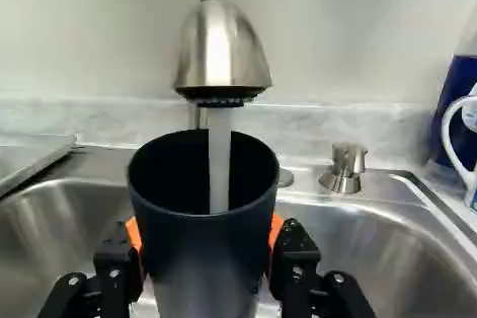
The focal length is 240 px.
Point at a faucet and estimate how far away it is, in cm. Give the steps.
Position in the image: (341, 178)
Edge pixels: (338, 193), (349, 143)
Apparent size = √((349 - 338)² + (193 - 143)²) = 51 px
Physical size ≈ 6.7 cm
Depth = focal length · physical size / apparent size = 240 · 6.7 / 51 = 31.5 cm
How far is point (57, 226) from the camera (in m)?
0.388
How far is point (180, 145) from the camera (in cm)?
14.4
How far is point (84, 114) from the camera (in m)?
0.465
